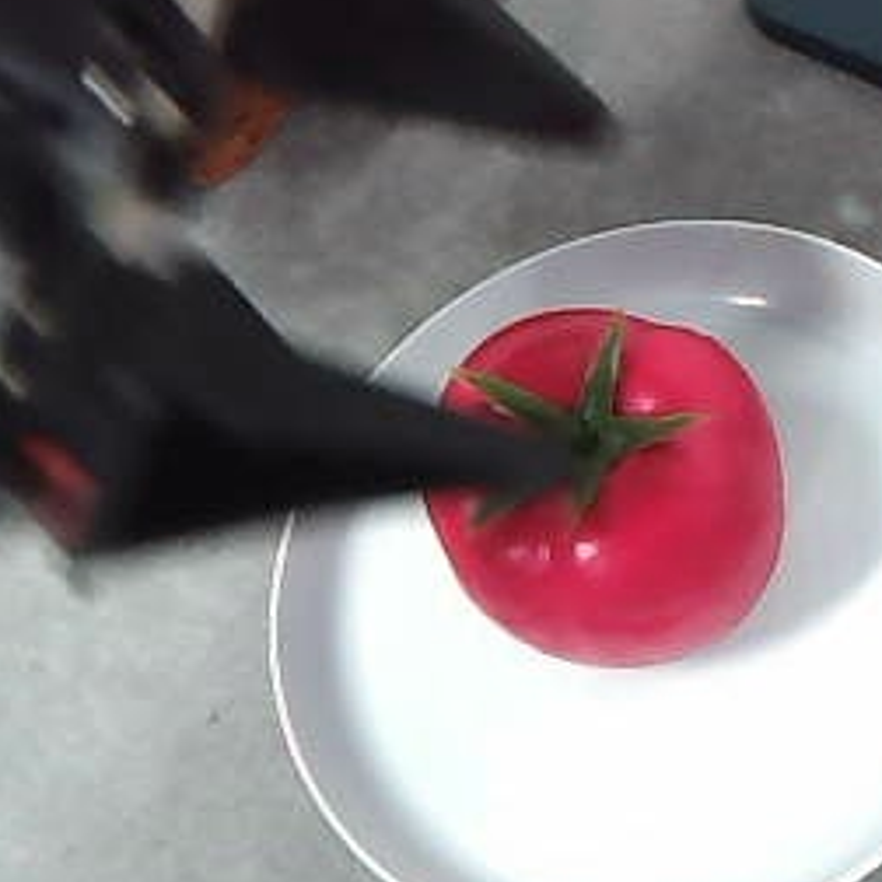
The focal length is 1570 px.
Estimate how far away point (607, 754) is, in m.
0.368
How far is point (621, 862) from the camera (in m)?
0.358
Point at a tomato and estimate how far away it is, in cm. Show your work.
Location: (617, 491)
Edges: (583, 664), (637, 318)
Apparent size = √((637 − 583)² + (664 − 318)²) = 350 px
Actual size ≈ 7.4 cm
Distance = focal length × actual size ÷ apparent size = 1570 × 7.4 ÷ 350 = 33.2 cm
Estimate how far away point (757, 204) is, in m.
0.415
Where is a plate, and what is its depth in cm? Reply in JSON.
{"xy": [827, 754], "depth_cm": 35.2}
